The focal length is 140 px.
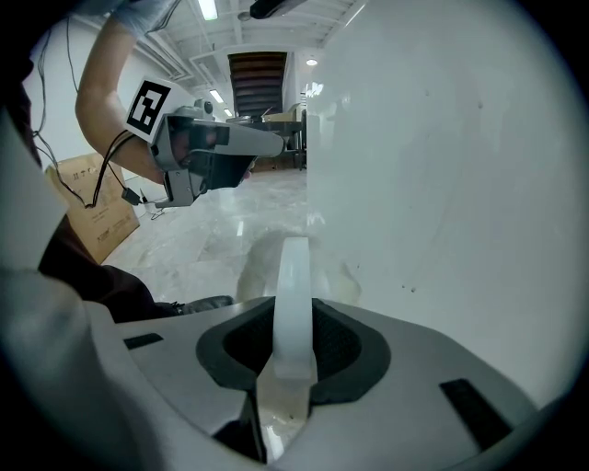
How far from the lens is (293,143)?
2.775m

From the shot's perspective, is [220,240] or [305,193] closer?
[220,240]

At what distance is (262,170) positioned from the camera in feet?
8.929

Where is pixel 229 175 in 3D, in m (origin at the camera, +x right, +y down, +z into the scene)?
(-0.094, -0.078, 0.178)

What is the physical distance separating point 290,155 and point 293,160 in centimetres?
13.5

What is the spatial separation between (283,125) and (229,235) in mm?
2229

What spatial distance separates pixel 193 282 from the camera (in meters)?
0.378

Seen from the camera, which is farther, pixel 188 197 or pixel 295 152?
pixel 295 152

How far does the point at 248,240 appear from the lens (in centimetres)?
58.5

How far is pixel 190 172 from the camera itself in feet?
0.448

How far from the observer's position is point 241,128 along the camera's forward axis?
12.1 cm

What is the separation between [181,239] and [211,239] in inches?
7.49

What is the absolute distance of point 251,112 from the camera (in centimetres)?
338.9

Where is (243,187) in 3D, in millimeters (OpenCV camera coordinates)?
(-606, -499, 1496)

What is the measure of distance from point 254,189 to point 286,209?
0.666 metres

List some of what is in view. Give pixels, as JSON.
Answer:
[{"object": "white plastic handle", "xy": [293, 275]}]

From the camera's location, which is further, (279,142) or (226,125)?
(279,142)

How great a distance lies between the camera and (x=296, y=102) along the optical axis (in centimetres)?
235.2
